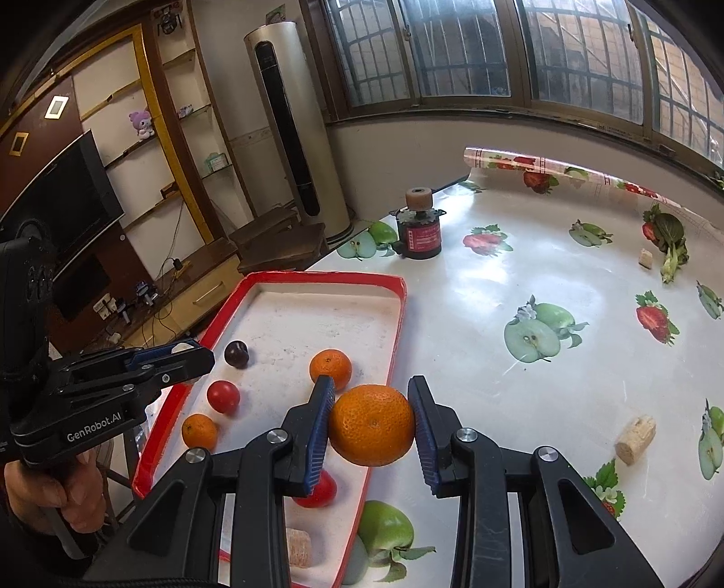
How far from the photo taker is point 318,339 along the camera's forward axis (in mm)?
286

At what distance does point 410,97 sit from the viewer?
128.5 cm

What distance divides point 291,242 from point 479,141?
3.435 feet

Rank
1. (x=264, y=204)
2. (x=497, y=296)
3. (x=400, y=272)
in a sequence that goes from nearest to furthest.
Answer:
(x=497, y=296), (x=400, y=272), (x=264, y=204)

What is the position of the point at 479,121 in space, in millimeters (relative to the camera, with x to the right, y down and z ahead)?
(537, -928, 1050)

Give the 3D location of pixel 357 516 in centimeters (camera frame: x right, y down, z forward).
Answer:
(-0.8, 12.8, 13.9)

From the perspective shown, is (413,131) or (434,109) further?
(413,131)

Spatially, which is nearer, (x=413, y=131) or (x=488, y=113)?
(x=488, y=113)

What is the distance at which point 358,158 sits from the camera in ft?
5.90

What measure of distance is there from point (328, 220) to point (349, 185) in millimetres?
357

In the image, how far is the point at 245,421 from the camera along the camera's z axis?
22.4 cm

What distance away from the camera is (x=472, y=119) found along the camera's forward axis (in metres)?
1.07

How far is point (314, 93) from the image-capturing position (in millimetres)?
1452

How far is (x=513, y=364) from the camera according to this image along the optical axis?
0.742 ft

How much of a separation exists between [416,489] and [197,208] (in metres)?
2.06

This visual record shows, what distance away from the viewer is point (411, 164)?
60.55 inches

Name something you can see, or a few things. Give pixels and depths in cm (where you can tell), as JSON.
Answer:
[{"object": "table", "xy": [521, 376], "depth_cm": 21.5}, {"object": "black cylinder", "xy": [419, 233], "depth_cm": 34.2}, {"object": "leafy vegetable", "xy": [670, 242]}, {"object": "mandarin", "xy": [371, 425], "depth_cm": 9.4}]

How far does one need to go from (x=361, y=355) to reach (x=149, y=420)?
26.7 cm
